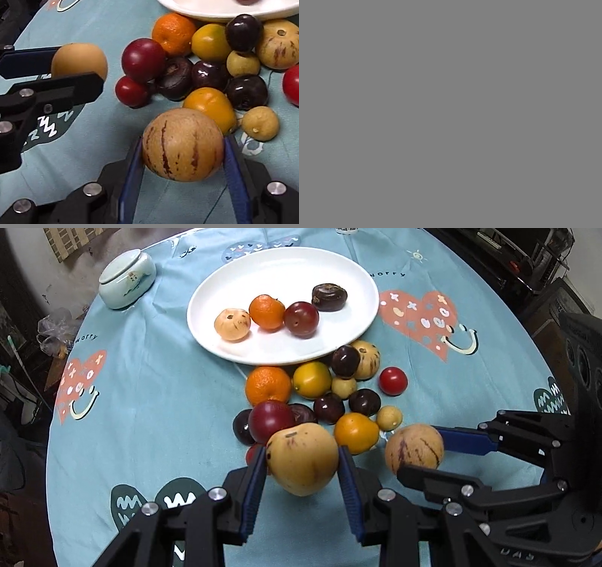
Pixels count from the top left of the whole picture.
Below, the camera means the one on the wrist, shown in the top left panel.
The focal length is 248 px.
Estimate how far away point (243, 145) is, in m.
0.181
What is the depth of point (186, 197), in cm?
17.4
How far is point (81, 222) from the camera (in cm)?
6.0
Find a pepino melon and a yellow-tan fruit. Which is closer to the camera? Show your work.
Pepino melon: pixel (183, 145), depth: about 10.3 cm
Yellow-tan fruit: pixel (80, 60), depth: about 13.3 cm
Comparison: 10.3 < 13.3
Answer: pepino melon
